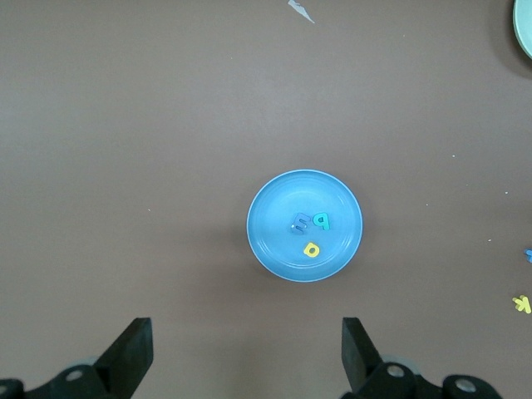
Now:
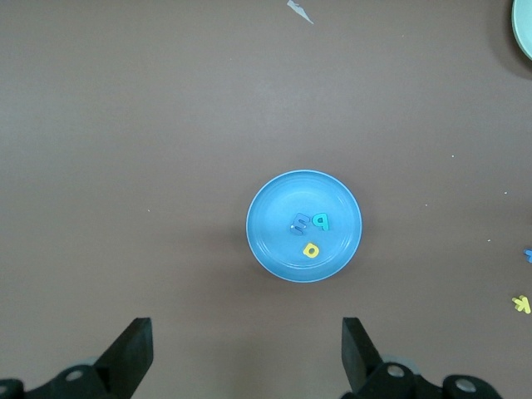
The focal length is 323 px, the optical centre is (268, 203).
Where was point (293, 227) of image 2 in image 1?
[294, 226]
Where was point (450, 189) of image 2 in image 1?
[450, 189]
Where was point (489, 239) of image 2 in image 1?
[489, 239]
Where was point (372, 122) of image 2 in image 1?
[373, 122]
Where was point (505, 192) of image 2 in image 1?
[506, 192]
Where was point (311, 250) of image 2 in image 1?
[311, 250]
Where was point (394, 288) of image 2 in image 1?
[394, 287]
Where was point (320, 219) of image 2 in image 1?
[321, 219]
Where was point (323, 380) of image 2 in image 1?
[324, 379]
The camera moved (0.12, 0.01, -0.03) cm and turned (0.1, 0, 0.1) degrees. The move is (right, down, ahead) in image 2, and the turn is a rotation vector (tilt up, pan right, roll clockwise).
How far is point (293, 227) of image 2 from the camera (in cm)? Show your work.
In image 1: (294, 226)
Lens distortion: small
Corrected for the turn = (294, 226) rotated by (-0.1, 0, -0.1) degrees = (294, 227)
Parallax in x = 294 - 293 = 1 px, too small to triangulate
Depth by eye ~ 56.7 cm
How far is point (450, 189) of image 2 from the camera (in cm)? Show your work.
In image 1: (450, 189)
Lens distortion: small
Corrected for the turn = (450, 189) rotated by (-0.1, 0, -0.1) degrees = (450, 189)
Parallax in x = 450 - 450 = 0 px, too small to triangulate
Depth by eye ~ 55.4 cm
